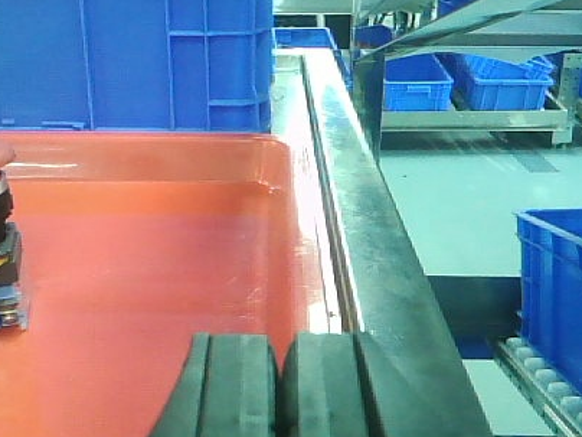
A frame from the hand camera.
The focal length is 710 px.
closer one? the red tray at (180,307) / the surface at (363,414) Going with the surface at (363,414).
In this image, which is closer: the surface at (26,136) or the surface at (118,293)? The surface at (118,293) is in front.
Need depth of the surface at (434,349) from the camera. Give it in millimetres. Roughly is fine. That's 264 millimetres.
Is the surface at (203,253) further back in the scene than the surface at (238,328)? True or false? True.
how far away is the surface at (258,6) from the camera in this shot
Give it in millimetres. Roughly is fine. I'd estimate 538 millimetres.
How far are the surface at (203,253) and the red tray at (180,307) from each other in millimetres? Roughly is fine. Somewhere around 56 millimetres.
